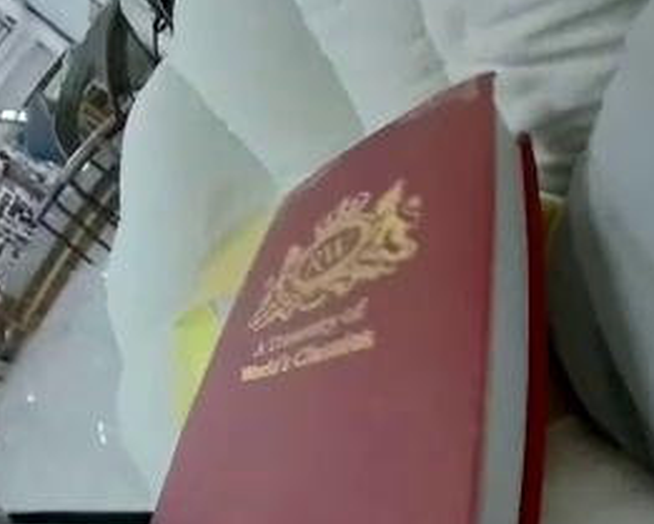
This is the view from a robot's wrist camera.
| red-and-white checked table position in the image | Not in this picture |
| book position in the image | (352, 480) |
